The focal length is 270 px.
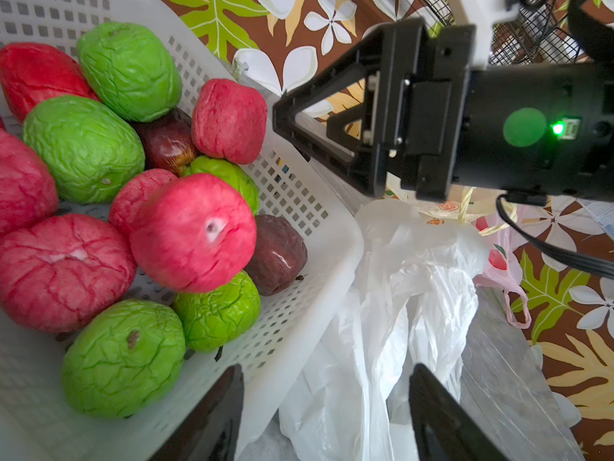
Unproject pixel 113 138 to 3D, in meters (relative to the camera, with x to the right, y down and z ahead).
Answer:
(-0.143, -0.064, 0.213)

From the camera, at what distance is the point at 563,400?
1.950 ft

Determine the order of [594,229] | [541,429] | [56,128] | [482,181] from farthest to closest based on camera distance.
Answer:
1. [594,229]
2. [541,429]
3. [56,128]
4. [482,181]

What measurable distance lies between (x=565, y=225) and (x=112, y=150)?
96.3cm

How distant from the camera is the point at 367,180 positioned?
126 mm

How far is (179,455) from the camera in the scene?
0.204ft

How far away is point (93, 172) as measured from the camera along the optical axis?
0.21m

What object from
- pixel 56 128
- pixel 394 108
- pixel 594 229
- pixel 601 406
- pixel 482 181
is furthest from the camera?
pixel 594 229

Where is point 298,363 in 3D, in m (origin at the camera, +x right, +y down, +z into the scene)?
(-0.004, 0.079, 0.174)

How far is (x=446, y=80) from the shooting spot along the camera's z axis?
0.338 feet

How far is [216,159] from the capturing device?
0.26 metres

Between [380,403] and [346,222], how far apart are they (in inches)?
6.08

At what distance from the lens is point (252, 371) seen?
0.555ft

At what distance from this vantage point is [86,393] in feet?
0.50

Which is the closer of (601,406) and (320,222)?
(320,222)

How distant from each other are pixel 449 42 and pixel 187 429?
0.14 metres

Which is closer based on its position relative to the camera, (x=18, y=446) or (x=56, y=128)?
(x=18, y=446)

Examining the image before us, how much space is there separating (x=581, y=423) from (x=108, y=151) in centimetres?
94.6

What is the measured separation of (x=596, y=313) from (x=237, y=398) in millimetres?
860

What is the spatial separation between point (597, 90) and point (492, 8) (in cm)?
5.6

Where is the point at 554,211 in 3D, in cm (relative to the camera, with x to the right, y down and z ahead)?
(69.7, -5.0, 71.0)

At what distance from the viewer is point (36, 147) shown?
0.20 metres

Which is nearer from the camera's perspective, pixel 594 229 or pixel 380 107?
pixel 380 107
